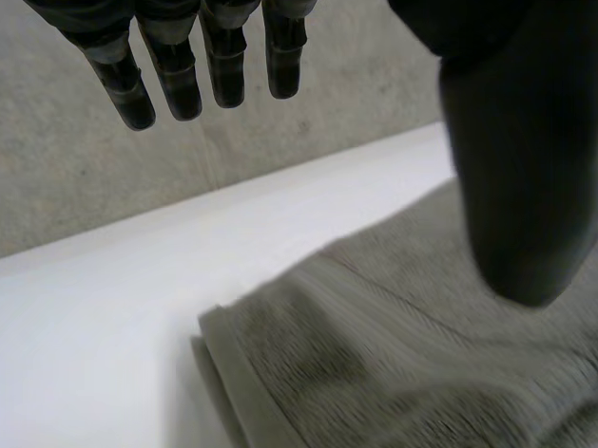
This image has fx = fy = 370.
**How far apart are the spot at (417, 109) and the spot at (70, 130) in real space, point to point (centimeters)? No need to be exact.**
~71 centimeters

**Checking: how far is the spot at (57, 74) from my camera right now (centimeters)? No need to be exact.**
I'd estimate 60 centimeters.

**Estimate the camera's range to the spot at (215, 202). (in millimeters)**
Depth: 644 millimeters.

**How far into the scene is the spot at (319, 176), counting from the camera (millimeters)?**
The spot at (319, 176) sits about 661 millimeters away.

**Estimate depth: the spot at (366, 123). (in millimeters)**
Somewhere near 828 millimeters.

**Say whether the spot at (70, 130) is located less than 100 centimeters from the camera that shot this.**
yes

